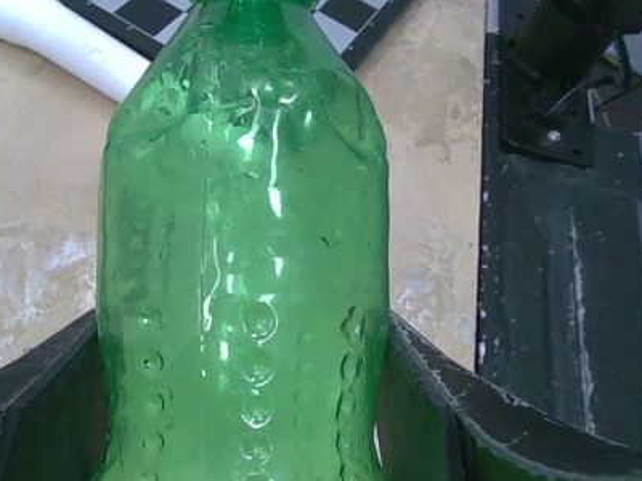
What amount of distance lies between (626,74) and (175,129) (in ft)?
1.694

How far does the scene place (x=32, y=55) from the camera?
1.330 ft

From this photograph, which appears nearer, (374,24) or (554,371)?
(554,371)

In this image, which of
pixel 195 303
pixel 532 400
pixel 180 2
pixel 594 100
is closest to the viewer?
pixel 195 303

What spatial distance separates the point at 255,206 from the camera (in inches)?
4.19

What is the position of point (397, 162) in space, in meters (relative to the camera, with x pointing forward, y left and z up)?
(0.435, -0.052, 0.054)

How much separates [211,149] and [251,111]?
1.0cm

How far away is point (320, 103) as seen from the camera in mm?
118

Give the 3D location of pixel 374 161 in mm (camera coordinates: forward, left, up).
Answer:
(125, -10, 16)

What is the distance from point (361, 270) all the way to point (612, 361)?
0.322 m

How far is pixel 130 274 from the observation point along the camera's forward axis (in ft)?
0.354

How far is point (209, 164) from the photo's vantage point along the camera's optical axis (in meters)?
0.107

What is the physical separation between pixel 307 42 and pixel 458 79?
0.394 meters

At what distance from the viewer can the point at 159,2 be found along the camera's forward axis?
431 millimetres

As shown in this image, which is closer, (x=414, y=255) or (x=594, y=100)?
(x=414, y=255)

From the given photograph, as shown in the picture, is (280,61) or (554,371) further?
(554,371)

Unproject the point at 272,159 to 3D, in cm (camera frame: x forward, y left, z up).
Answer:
(10.9, 0.9, 1.4)

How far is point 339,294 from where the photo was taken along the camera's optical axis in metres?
0.110

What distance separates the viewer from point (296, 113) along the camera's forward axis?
114 millimetres

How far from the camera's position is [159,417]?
0.100 m

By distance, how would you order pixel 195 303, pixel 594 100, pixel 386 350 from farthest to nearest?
pixel 594 100, pixel 386 350, pixel 195 303

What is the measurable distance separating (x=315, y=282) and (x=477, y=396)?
32 millimetres

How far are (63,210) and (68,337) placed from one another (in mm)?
257
